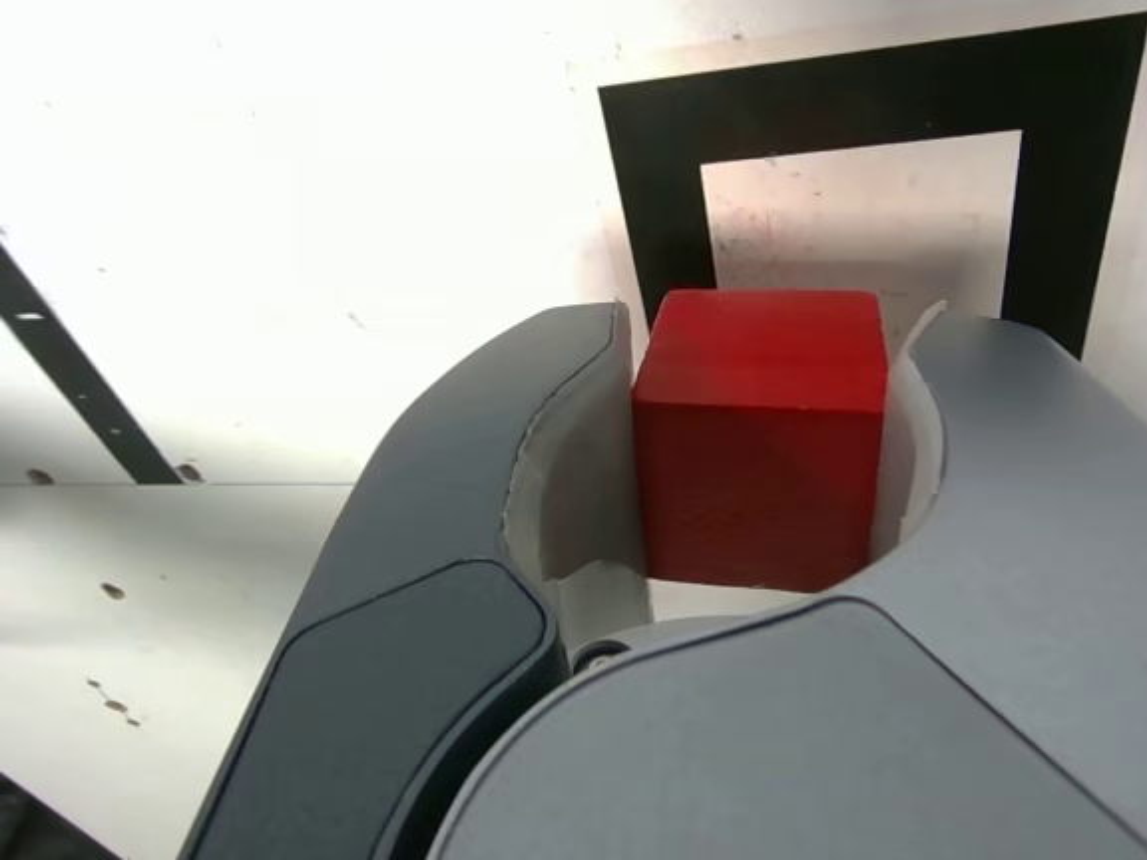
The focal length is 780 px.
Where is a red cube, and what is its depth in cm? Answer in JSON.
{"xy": [761, 430], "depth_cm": 11.1}
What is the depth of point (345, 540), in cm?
7.9
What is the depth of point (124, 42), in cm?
16.4
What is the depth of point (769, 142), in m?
0.155
